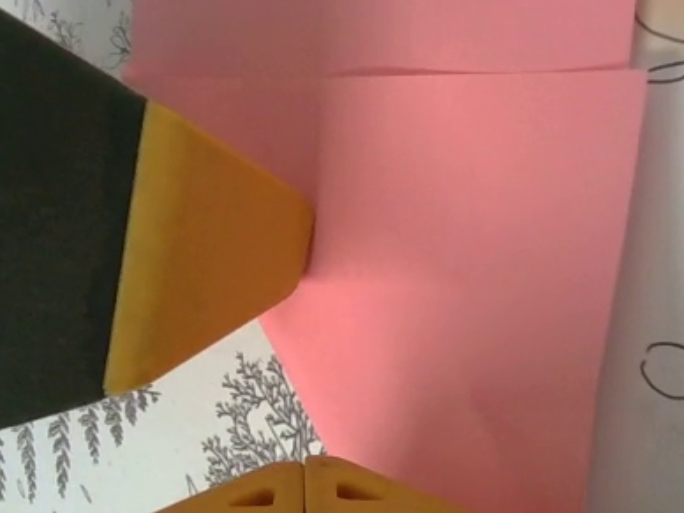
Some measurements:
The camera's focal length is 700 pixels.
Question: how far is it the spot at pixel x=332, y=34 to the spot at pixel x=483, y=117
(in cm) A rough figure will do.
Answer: 3

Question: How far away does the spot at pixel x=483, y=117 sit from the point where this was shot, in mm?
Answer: 91

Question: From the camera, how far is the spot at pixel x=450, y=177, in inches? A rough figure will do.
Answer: 4

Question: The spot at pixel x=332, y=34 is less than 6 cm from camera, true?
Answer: no

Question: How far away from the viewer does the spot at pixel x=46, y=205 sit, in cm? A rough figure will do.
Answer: 7

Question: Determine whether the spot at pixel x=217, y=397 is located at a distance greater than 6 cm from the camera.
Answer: yes

